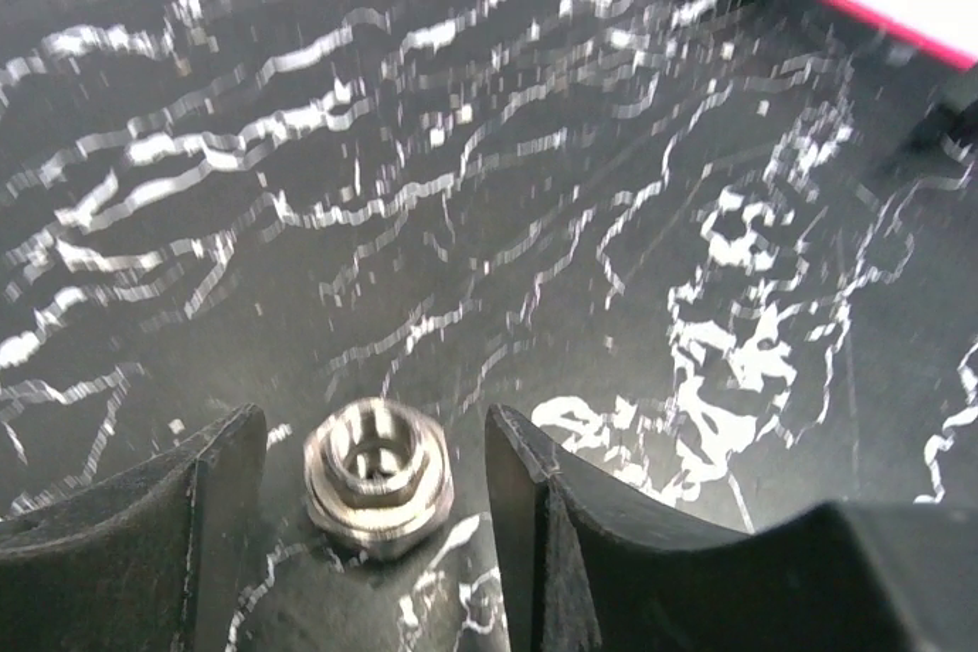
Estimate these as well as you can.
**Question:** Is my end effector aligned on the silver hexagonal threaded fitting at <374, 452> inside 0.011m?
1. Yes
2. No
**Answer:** 2

